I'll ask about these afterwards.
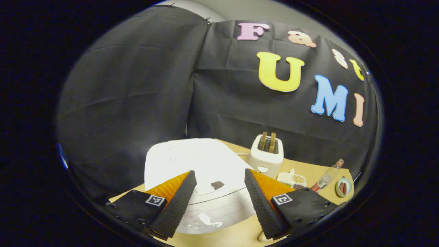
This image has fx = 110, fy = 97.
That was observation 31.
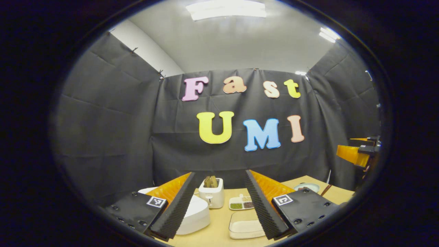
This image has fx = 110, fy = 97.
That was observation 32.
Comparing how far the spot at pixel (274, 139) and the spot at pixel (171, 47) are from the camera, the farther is the spot at pixel (171, 47).
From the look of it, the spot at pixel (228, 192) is 59.2 cm from the camera.
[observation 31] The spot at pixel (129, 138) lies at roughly 42.6 cm from the camera.
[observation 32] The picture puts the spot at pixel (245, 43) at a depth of 167.6 cm.
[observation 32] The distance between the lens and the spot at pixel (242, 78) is 92.3 cm.
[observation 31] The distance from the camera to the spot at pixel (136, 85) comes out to 39.1 cm.
